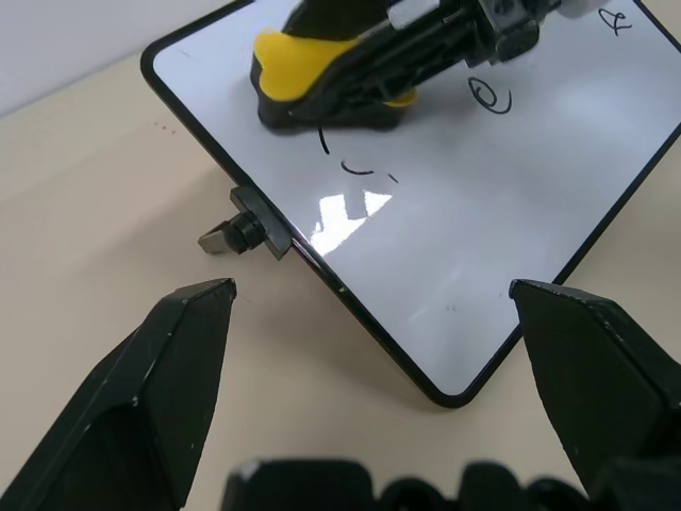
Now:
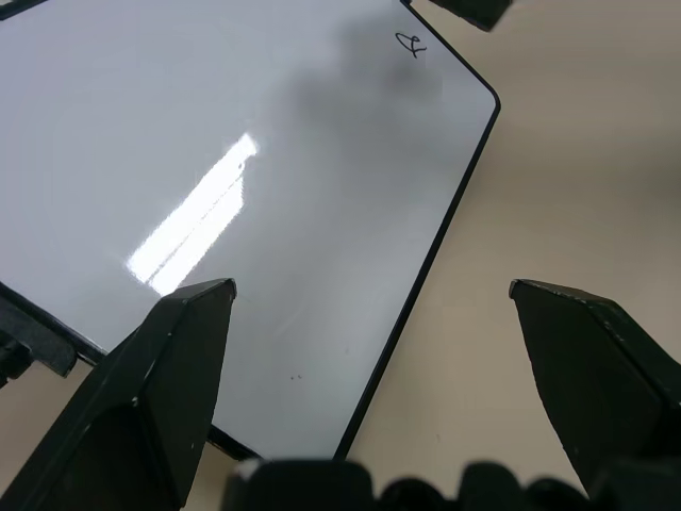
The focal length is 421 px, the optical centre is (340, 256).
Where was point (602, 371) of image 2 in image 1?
on the gripper
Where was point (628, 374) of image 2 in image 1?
on the gripper
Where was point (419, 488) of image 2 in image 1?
on the gripper
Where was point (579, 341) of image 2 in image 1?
on the gripper
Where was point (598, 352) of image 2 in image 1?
on the gripper
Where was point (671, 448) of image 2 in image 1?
on the gripper
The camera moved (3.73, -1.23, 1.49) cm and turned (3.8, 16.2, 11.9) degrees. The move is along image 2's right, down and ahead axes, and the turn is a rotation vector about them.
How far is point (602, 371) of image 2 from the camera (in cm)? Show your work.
Match in image 1: it moves with the camera, so can't triangulate
Depth by eye ≈ 7.0 cm
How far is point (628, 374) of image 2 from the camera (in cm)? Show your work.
Match in image 1: it moves with the camera, so can't triangulate
Depth by eye ≈ 6.5 cm
